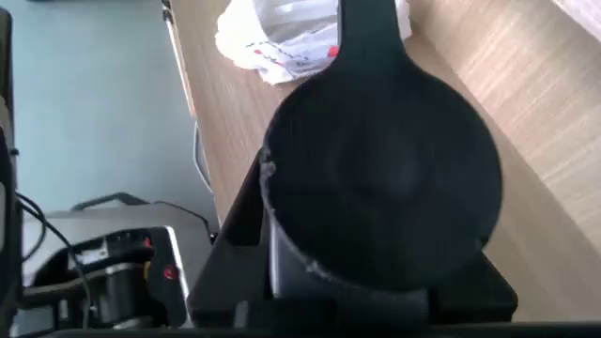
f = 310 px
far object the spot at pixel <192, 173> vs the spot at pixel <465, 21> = The spot at pixel <192, 173>.
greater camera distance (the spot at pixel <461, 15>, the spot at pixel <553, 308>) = The spot at pixel <461, 15>.
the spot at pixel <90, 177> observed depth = 46 inches.
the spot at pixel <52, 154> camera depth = 47 inches.
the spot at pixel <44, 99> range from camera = 51 inches.
